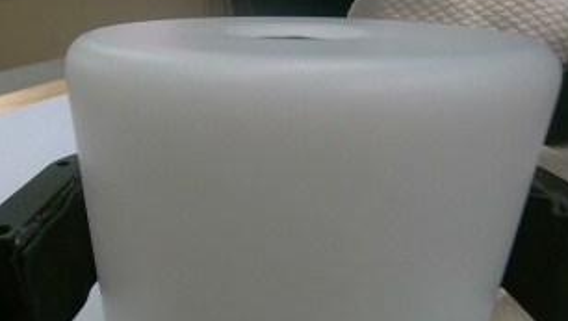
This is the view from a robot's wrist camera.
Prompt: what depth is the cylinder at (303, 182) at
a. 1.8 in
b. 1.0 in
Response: a

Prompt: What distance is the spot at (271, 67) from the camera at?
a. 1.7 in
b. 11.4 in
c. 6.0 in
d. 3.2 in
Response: a

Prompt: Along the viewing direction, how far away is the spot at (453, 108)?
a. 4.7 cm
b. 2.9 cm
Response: a

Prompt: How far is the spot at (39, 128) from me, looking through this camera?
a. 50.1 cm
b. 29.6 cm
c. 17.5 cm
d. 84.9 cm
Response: b

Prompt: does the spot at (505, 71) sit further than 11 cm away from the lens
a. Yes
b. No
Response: b

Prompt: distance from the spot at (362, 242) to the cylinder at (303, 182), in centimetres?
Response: 1.1 cm.

